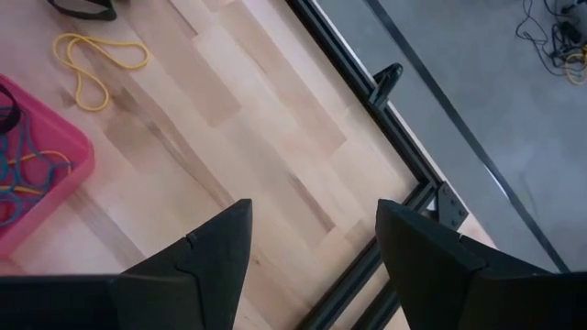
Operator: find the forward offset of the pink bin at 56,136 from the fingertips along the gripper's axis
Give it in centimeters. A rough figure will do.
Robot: 17
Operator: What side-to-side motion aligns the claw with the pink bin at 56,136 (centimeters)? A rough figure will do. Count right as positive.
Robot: -23
